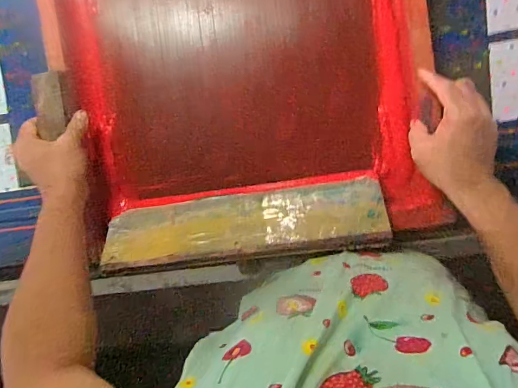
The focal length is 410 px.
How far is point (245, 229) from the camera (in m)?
0.551
